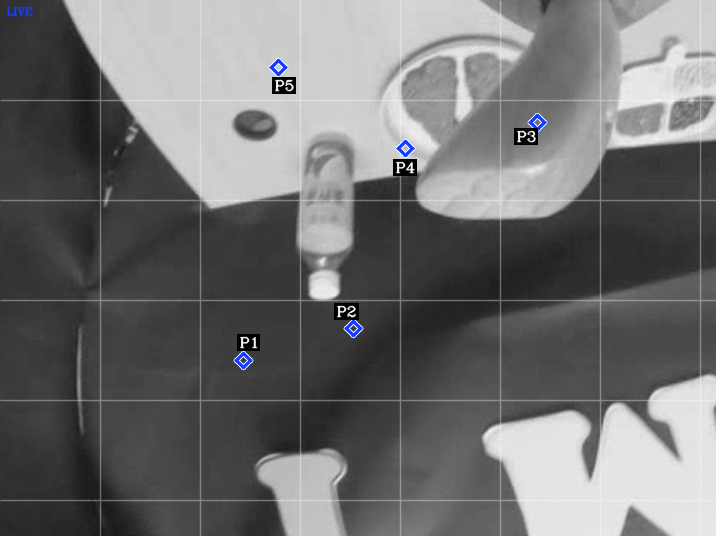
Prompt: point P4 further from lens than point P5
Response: Yes

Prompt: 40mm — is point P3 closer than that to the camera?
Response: No

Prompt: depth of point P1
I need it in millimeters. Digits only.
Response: 860

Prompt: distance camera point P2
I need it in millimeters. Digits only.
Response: 815

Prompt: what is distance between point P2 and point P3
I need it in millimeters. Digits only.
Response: 748

